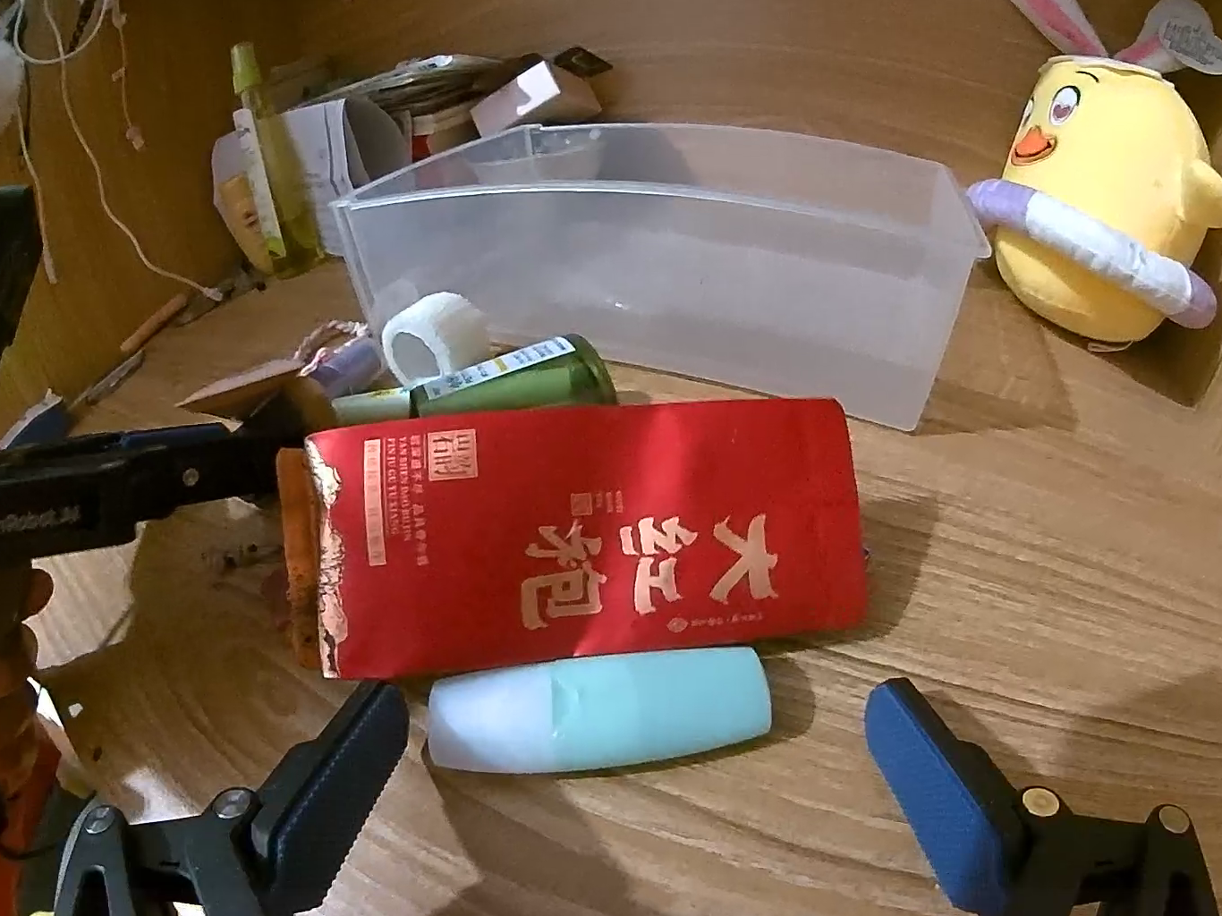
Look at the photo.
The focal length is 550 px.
- How wide is the red packet, so I know how far to open the claw?
A. 6.5 inches
B. 3.6 inches
C. 2.0 inches
D. 11.7 inches
- C.
- Quick one: depth of the red packet?
A. 1.1 inches
B. 2.2 inches
C. 4.3 inches
D. 8.4 inches
- C.
